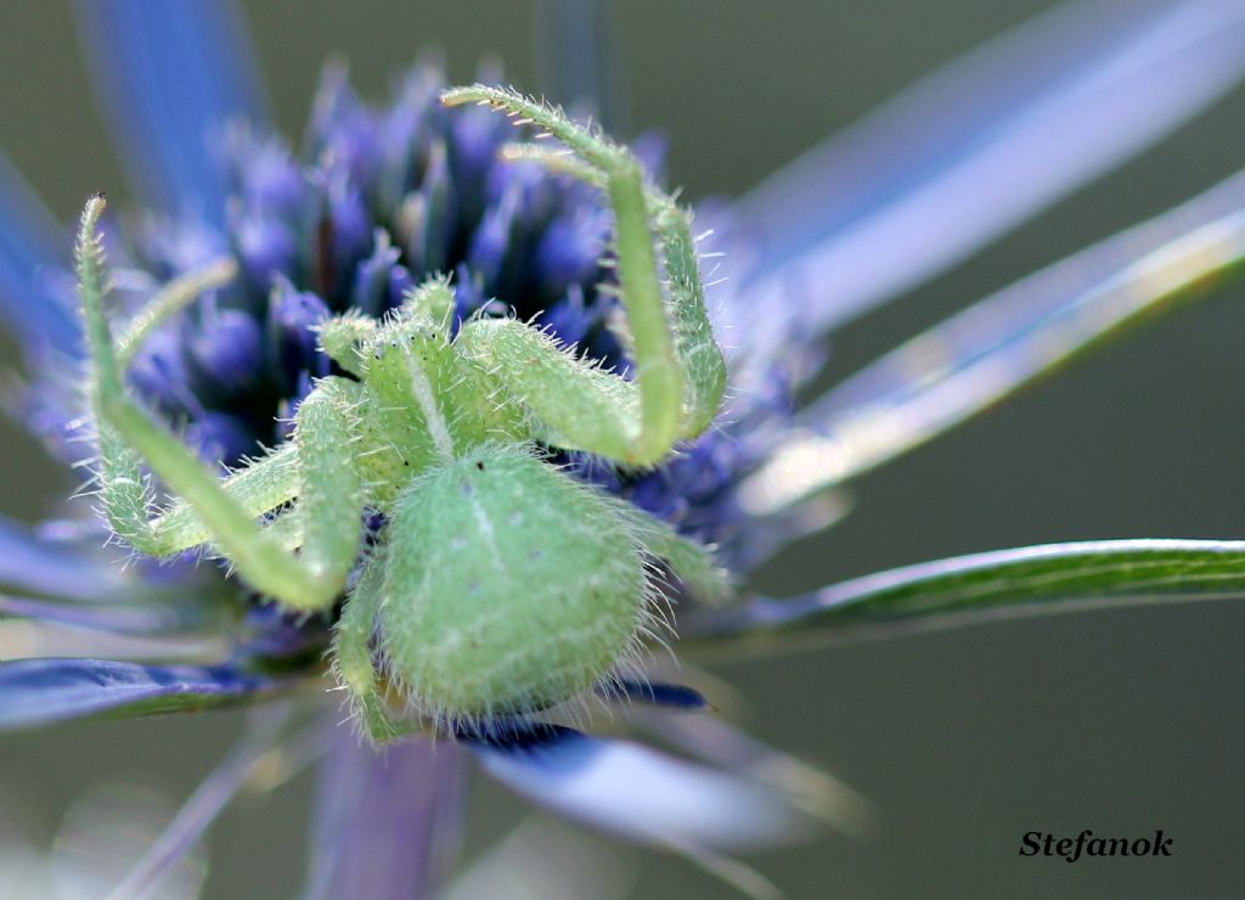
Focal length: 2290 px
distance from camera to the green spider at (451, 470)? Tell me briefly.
1.9 inches, roughly.
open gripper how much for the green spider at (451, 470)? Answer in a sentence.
I'd put it at 0.5 inches.
